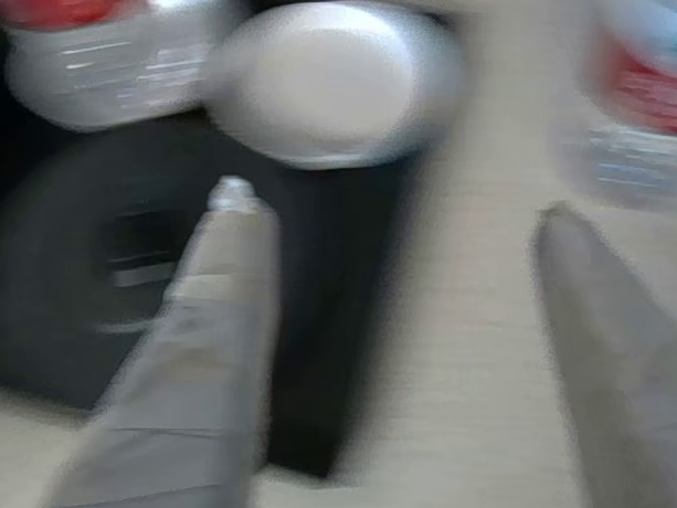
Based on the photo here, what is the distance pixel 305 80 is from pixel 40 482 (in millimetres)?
211

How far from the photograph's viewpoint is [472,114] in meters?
0.349

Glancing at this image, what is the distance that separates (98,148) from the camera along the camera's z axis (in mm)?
323

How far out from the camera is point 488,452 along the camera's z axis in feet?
0.874

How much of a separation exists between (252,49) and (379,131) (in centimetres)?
8.0

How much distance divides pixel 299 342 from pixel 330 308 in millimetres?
20

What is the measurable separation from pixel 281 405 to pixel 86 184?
0.426ft

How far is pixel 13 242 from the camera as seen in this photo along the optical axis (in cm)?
30.2

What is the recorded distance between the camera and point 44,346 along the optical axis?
0.281 m

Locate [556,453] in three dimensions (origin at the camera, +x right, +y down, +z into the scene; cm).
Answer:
(8.2, 7.5, 26.4)

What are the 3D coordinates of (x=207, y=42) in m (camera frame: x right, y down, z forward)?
(-0.065, -0.104, 0.352)

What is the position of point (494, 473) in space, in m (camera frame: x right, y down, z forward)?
(0.058, 0.082, 0.263)

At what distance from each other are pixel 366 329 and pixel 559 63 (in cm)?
17.5

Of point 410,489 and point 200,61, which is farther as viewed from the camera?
point 200,61

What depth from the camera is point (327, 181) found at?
330 mm

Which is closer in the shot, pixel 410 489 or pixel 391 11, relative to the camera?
pixel 410 489

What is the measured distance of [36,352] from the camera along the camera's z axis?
0.281 metres

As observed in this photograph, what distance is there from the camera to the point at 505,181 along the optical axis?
328 millimetres

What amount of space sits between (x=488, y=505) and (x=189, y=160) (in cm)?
19.2

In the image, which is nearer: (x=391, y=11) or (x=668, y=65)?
(x=668, y=65)

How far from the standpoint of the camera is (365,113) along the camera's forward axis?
332 mm
